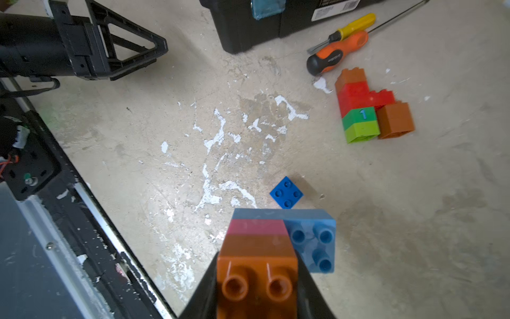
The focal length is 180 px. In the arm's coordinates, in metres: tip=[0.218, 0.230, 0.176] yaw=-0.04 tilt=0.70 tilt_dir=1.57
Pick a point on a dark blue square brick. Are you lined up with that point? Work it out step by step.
Dark blue square brick: pixel (287, 193)
Going straight down, the gripper lands at: (254, 261)
Gap right in the picture ~ 0.035 m
Gap up in the picture ~ 0.041 m
Picture right, in the arm's axes = (cos(yaw), sin(yaw)) = (cos(-0.04), sin(-0.04)) = (0.999, -0.040)
Picture up, in the arm's axes = (-sin(yaw), cos(yaw)) = (0.040, 0.999)
Move = gap right * picture right + gap up * picture up = 0.035 * (0.999, -0.040) + 0.041 * (0.040, 0.999) = (0.037, 0.040) m
Goal = tip + move = (0.218, 0.230) + (0.037, 0.040) = (0.255, 0.270) m
Distance to move = sqrt(0.037**2 + 0.040**2) = 0.054 m
Lined up (within 0.02 m)? 0.054 >= 0.02, so no
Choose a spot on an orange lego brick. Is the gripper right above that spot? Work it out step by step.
Orange lego brick: pixel (256, 273)
Going straight down, the gripper lands at: (254, 261)
Gap right in the picture ~ 0.001 m
Gap up in the picture ~ 0.003 m
Picture right, in the arm's axes = (cos(yaw), sin(yaw)) = (cos(-0.04), sin(-0.04)) = (0.999, -0.040)
Picture up, in the arm's axes = (-sin(yaw), cos(yaw)) = (0.040, 0.999)
Move = gap right * picture right + gap up * picture up = 0.001 * (0.999, -0.040) + 0.003 * (0.040, 0.999) = (0.001, 0.003) m
Goal = tip + move = (0.218, 0.230) + (0.001, 0.003) = (0.219, 0.233) m
Distance to move = sqrt(0.001**2 + 0.003**2) = 0.003 m
Lined up (within 0.02 m)? 0.003 < 0.02, so yes
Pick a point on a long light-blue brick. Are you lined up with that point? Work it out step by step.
Long light-blue brick: pixel (311, 240)
Going straight down, the gripper lands at: (254, 261)
Gap right in the picture ~ 0.034 m
Gap up in the picture ~ 0.008 m
Picture right, in the arm's axes = (cos(yaw), sin(yaw)) = (cos(-0.04), sin(-0.04)) = (0.999, -0.040)
Picture up, in the arm's axes = (-sin(yaw), cos(yaw)) = (0.040, 0.999)
Move = gap right * picture right + gap up * picture up = 0.034 * (0.999, -0.040) + 0.008 * (0.040, 0.999) = (0.034, 0.007) m
Goal = tip + move = (0.218, 0.230) + (0.034, 0.007) = (0.252, 0.237) m
Distance to move = sqrt(0.034**2 + 0.007**2) = 0.035 m
Lined up (within 0.02 m)? 0.035 >= 0.02, so no
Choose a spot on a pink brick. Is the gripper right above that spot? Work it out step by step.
Pink brick: pixel (256, 227)
Going straight down, the gripper lands at: (254, 261)
Gap right in the picture ~ 0.000 m
Gap up in the picture ~ 0.016 m
Picture right, in the arm's axes = (cos(yaw), sin(yaw)) = (cos(-0.04), sin(-0.04)) = (0.999, -0.040)
Picture up, in the arm's axes = (-sin(yaw), cos(yaw)) = (0.040, 0.999)
Move = gap right * picture right + gap up * picture up = 0.000 * (0.999, -0.040) + 0.016 * (0.040, 0.999) = (0.001, 0.016) m
Goal = tip + move = (0.218, 0.230) + (0.001, 0.016) = (0.219, 0.246) m
Distance to move = sqrt(0.001**2 + 0.016**2) = 0.016 m
Lined up (within 0.02 m)? 0.016 < 0.02, so yes
